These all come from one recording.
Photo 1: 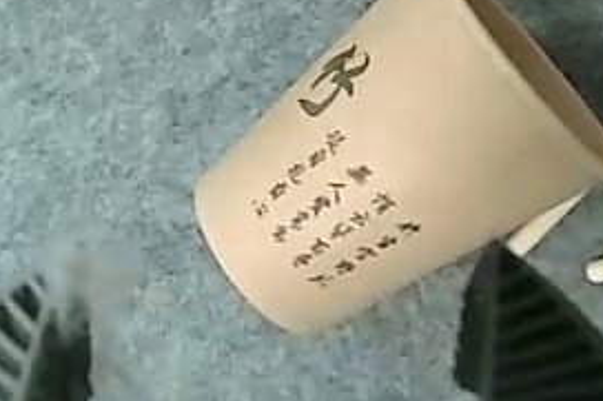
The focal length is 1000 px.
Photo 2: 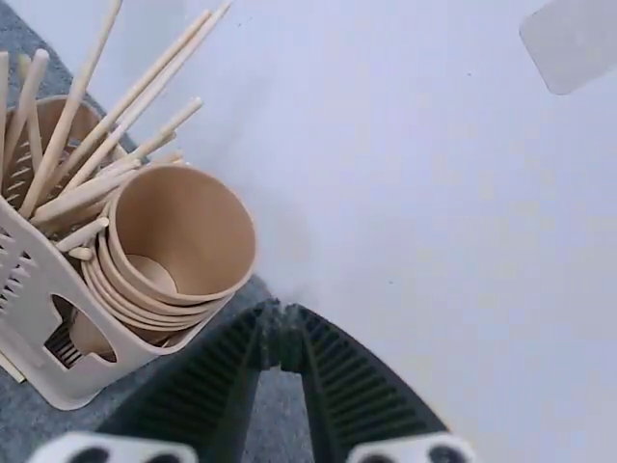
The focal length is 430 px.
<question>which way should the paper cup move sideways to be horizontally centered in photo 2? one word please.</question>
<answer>right</answer>
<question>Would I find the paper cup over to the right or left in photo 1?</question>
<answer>right</answer>
